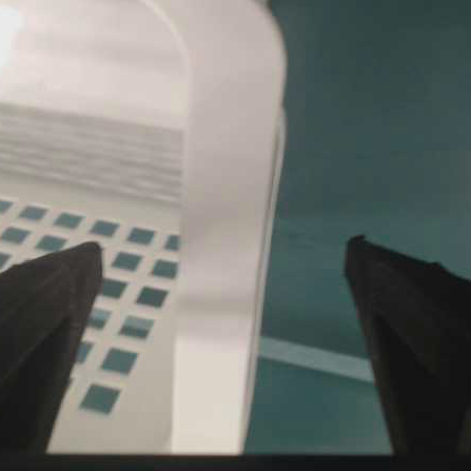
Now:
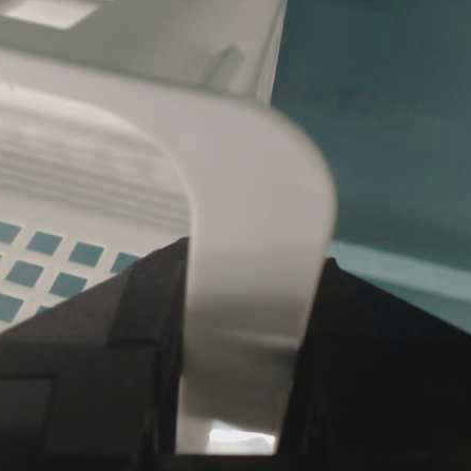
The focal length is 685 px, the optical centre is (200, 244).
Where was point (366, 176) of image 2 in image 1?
[316, 308]
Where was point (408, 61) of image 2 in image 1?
[335, 229]
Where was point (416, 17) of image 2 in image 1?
[336, 200]
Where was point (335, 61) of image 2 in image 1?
[282, 229]
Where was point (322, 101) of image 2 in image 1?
[277, 256]
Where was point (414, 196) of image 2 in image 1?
[355, 322]
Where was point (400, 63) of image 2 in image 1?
[330, 231]
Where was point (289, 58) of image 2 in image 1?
hidden
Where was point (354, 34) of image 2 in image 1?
[293, 211]
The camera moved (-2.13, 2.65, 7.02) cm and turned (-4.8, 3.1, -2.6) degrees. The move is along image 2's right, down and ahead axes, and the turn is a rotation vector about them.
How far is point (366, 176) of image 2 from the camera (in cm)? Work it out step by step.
In image 1: (316, 308)
Lens distortion: small
With the camera's turn undone = (316, 308) rotated by (4.8, -3.1, 2.6) degrees = (276, 254)
Disparity in x = 276 - 366 = -90 px
Pixels from centre = 276 - 200 = 76 px
Depth = (focal length * move right - pixels from centre * move ahead) / disparity = (685 * (-2.13) - 76 * 7.02) / (-90) = (-1459.05 - 533.52) / (-90) = -1992.57 / (-90) = 22.1 cm
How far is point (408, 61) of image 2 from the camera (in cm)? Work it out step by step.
In image 1: (335, 229)
Lens distortion: small
With the camera's turn undone = (335, 229) rotated by (4.8, -3.1, 2.6) degrees = (299, 177)
Disparity in y = 177 - 61 = 116 px
Pixels from centre = 177 - 244 = -67 px
Depth = (focal length * move down - pixels from centre * move ahead) / disparity = (685 * 2.65 - (-67) * 7.02) / 116 = (1815.25 - (-470.34)) / 116 = 2285.59 / 116 = 19.7 cm
